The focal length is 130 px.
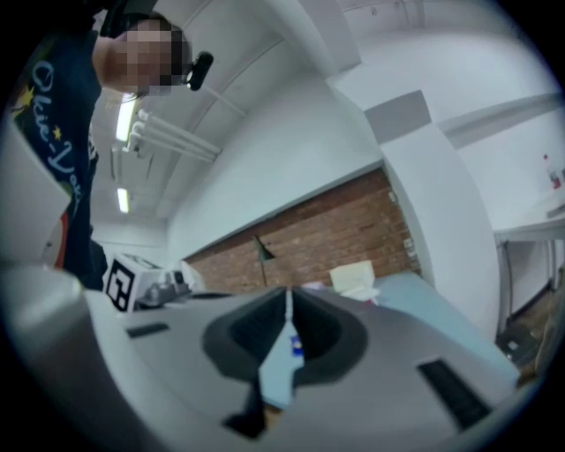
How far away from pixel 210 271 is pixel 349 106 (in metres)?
2.454

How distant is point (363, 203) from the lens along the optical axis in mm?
795

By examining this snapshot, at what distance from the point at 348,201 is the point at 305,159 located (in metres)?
0.441

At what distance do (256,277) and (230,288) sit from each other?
0.522 meters

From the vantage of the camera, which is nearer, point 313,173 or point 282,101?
point 313,173

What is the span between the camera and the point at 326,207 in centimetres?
93.6

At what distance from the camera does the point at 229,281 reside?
1.471 metres

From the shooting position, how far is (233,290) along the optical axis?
141.9cm

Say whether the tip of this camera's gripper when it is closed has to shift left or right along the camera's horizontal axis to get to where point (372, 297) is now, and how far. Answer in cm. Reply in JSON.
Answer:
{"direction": "right", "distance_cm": 29.9}

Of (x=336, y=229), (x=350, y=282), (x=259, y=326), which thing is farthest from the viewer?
(x=336, y=229)

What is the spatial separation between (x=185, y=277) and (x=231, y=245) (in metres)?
0.688

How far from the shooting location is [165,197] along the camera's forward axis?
2708 millimetres

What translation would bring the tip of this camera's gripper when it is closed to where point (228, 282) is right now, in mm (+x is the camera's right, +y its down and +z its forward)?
(-738, 734, 1388)

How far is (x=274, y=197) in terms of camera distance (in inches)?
41.09

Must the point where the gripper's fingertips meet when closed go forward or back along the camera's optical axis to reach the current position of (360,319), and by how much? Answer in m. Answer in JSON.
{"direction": "back", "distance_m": 0.055}

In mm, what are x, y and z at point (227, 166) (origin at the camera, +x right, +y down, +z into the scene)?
(-782, -704, 1568)

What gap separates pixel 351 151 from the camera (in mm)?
747

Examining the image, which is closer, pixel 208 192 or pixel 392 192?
pixel 392 192

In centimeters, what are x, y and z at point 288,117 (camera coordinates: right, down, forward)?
(0.7, -99.1, 109.3)

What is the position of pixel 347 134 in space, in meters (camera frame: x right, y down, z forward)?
(0.409, -0.587, 0.769)

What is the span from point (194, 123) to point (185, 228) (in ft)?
6.250

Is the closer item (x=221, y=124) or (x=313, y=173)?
(x=313, y=173)

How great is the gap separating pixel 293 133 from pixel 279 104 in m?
0.590

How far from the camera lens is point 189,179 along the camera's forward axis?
249.5 cm

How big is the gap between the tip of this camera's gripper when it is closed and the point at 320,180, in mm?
839

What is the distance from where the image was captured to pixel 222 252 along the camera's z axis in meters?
1.614

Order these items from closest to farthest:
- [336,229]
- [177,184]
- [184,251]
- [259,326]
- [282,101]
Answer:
[259,326] < [336,229] < [282,101] < [184,251] < [177,184]
